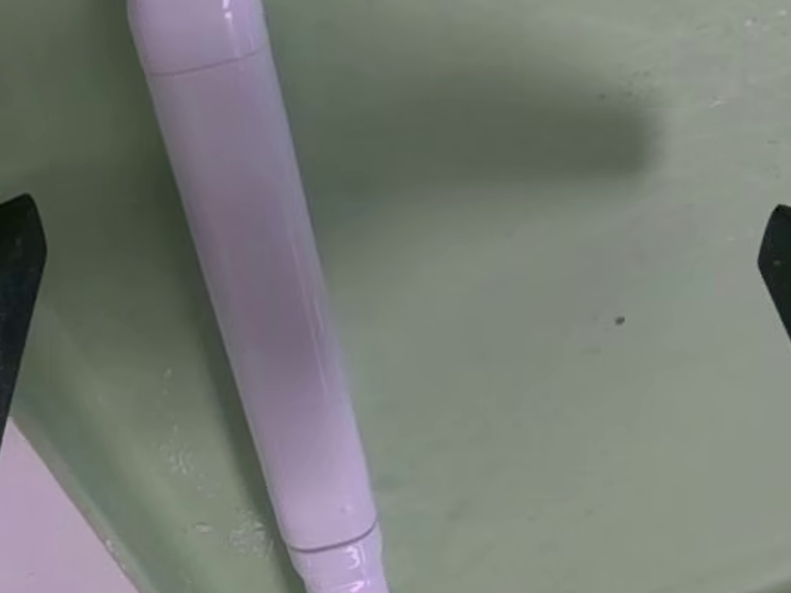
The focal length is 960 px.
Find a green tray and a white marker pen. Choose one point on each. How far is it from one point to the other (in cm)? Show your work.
Green tray: at (720, 25), depth ≈ 13.3 cm
White marker pen: at (236, 220), depth ≈ 12.4 cm
Offset across the image ≈ 7.2 cm
Depth offset = 13.3 - 12.4 = 0.9 cm
Total distance = √(offset across the image² + depth offset²) = √(7.2² + 0.9²) = 7.3 cm
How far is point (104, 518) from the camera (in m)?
0.161
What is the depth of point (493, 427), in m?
0.164
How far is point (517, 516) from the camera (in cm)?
17.5
